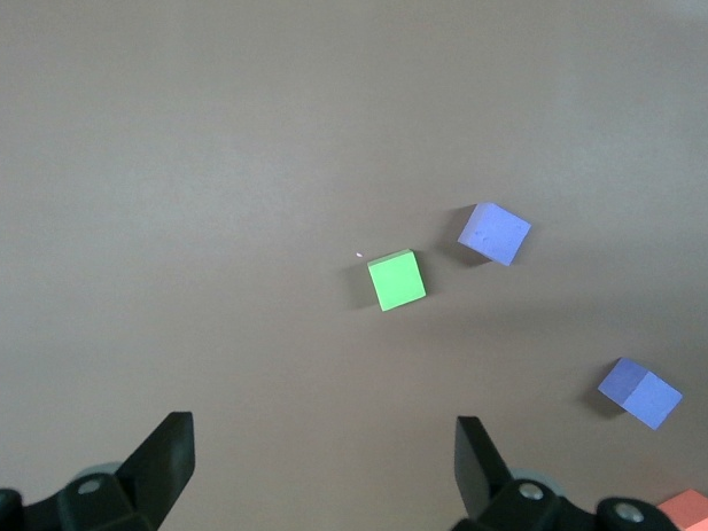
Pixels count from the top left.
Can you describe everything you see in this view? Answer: I see a few small, plain coloured blocks spread over a bare surface: a green one near the middle, two bluish-purple ones to its right, and a red-orange one partly cut off at the bottom right corner. Two black gripper fingers reach in from the bottom edge.
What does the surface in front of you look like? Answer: It is a plain, smooth grey-beige surface with a slight sheen.
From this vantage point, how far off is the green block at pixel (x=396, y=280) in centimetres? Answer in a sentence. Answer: The green block at pixel (x=396, y=280) appears at a camera distance of 56.2 cm.
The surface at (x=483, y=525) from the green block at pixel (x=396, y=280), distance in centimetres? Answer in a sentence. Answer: The distance of the surface at (x=483, y=525) from the green block at pixel (x=396, y=280) is about 47.8 cm.
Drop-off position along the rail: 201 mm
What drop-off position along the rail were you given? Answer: The drop-off position along the rail is 201 mm.
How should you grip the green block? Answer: I should turn the gripper to line up with two opposite flat sides of the block, then close the fingers gently around it.
